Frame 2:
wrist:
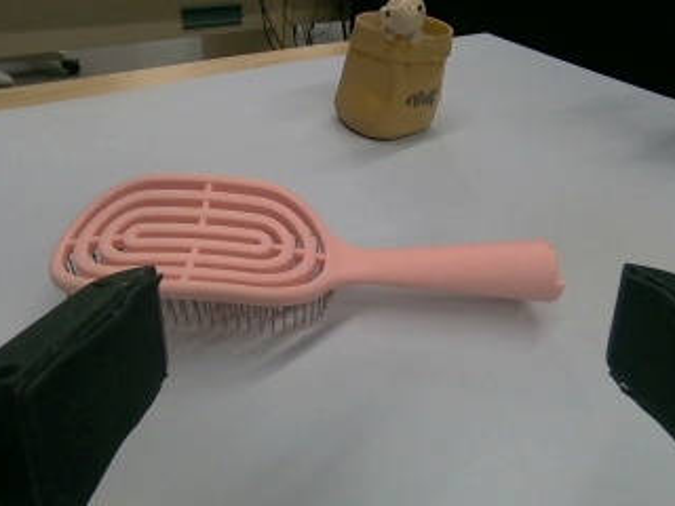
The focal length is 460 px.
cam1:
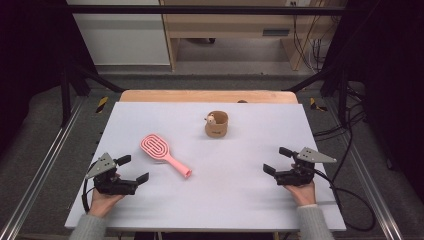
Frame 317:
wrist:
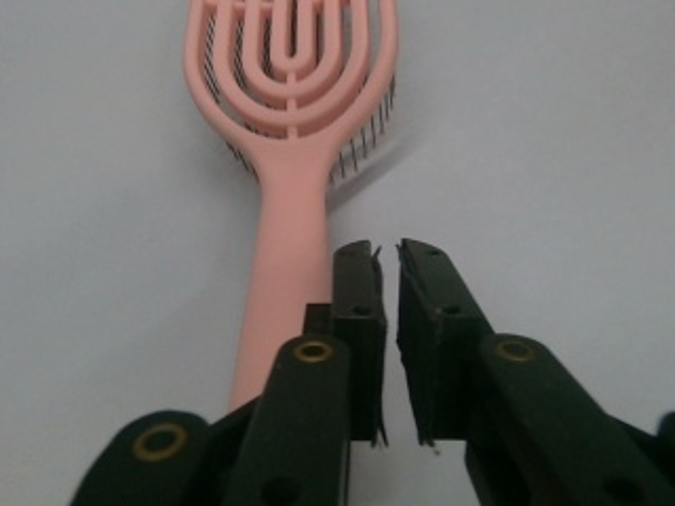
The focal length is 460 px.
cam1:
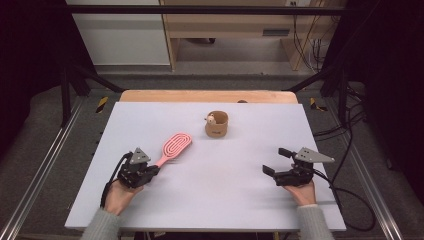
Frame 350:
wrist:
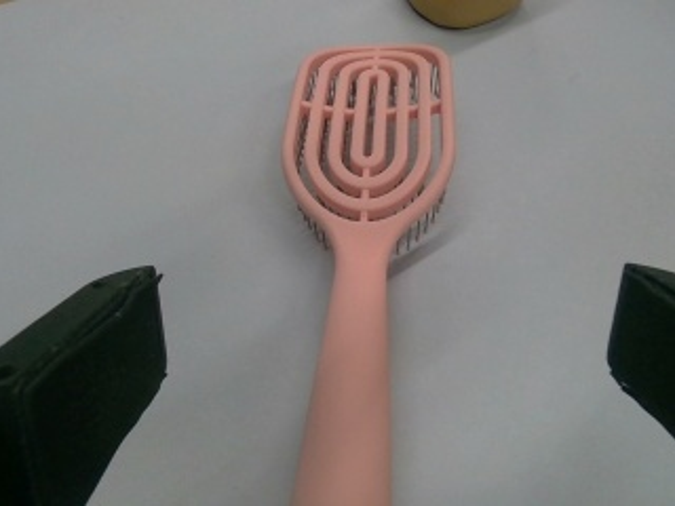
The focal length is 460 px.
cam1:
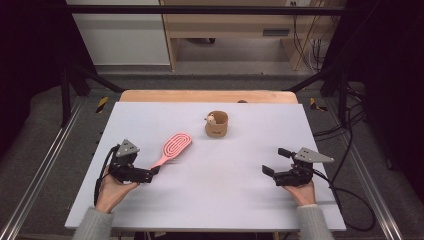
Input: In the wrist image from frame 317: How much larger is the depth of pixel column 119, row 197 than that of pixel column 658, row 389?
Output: Just about 1.3 inches.
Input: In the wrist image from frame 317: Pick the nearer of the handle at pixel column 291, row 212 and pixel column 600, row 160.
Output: The handle at pixel column 291, row 212, it seems.
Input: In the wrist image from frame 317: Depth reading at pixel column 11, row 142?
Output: That's 7.1 inches.
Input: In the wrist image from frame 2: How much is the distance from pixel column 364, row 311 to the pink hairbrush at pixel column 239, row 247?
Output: I get 2.6 inches.
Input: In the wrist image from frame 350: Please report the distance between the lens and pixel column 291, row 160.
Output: It's about 7.4 inches away.
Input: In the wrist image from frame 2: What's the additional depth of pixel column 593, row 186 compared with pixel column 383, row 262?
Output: Around 5.2 inches deeper.
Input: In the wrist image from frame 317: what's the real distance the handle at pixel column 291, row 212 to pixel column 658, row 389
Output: I get 4.8 inches.
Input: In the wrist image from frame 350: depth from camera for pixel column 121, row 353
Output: I'd say 2.9 inches.
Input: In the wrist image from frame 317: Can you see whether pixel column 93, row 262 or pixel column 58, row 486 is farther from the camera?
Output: The more distant is pixel column 93, row 262.
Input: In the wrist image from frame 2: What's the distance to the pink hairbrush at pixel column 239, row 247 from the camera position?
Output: Somewhere near 7.6 inches.
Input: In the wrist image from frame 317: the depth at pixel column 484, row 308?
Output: Around 5.8 inches.
